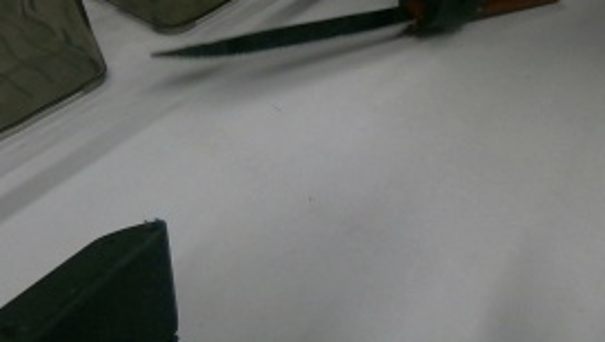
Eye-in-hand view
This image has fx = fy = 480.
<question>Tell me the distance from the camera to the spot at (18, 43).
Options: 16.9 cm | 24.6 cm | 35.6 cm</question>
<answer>16.9 cm</answer>
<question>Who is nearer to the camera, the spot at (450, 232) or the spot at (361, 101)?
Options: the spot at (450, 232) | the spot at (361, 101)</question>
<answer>the spot at (450, 232)</answer>
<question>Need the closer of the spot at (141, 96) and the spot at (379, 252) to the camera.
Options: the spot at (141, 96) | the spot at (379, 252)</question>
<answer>the spot at (379, 252)</answer>
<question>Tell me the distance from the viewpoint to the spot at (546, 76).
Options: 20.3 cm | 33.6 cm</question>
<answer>20.3 cm</answer>
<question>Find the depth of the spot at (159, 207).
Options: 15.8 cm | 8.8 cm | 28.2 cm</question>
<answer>15.8 cm</answer>
